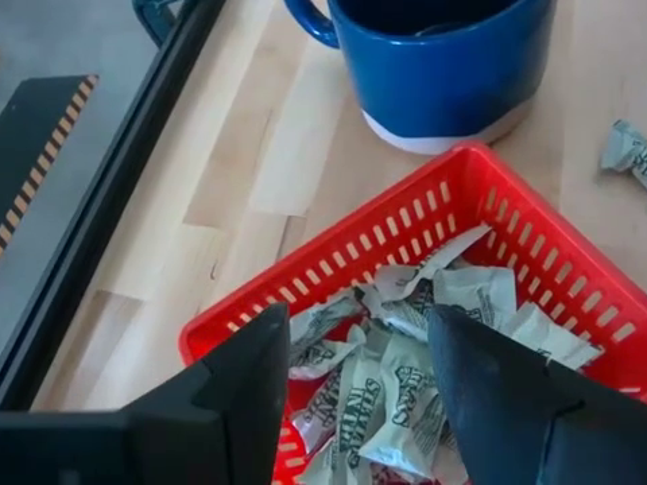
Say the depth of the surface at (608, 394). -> 6.3 centimetres
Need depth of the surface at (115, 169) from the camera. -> 30.2 centimetres
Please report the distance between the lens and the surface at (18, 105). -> 195.5 centimetres
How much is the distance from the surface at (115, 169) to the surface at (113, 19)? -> 222.4 centimetres
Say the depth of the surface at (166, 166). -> 31.3 centimetres
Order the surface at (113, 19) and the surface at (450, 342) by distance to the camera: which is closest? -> the surface at (450, 342)
